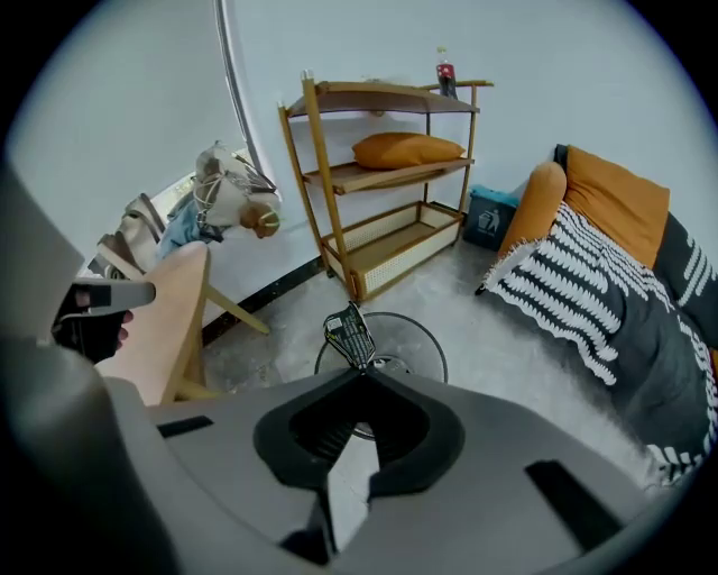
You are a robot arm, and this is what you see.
The estimated distance from the dark crumpled wrapper near (x=348, y=334) to the bin near (x=488, y=220) is 100 centimetres.
The point at (x=444, y=321) and the point at (x=478, y=366) sit about 20 centimetres from each other.
The picture puts the dark crumpled wrapper near (x=348, y=334) at a depth of 10 centimetres.
The point at (x=489, y=377) and the point at (x=471, y=345) sit about 13 centimetres from each other.
